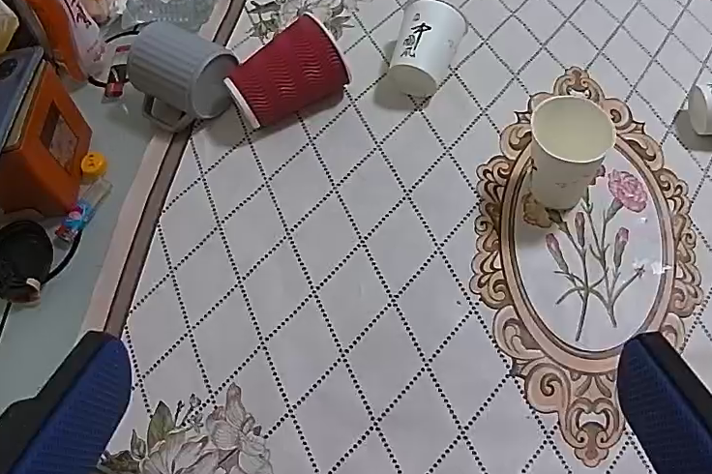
**To push the grey ribbed cup at pixel x=179, y=72 aside, should the gripper travel along the right or left part of the frame?
Options: left | right**
left

**Would choosing the cream paper cup at pixel x=570, y=148 be an error if the request was for whichever of the cream paper cup at pixel x=570, y=148 and the red ribbed cup at pixel x=290, y=79 is further left in the image?
Options: yes | no**
yes

**Would a small pan to the right move the orange box at pixel x=31, y=139 closer to the edge of the picture?
Options: no | yes**
yes

**Imagine a barrier running down the left edge of the frame. Which would be nearer to it sideways, the red ribbed cup at pixel x=290, y=79 or the grey ribbed cup at pixel x=179, y=72?
Options: the red ribbed cup | the grey ribbed cup**
the grey ribbed cup

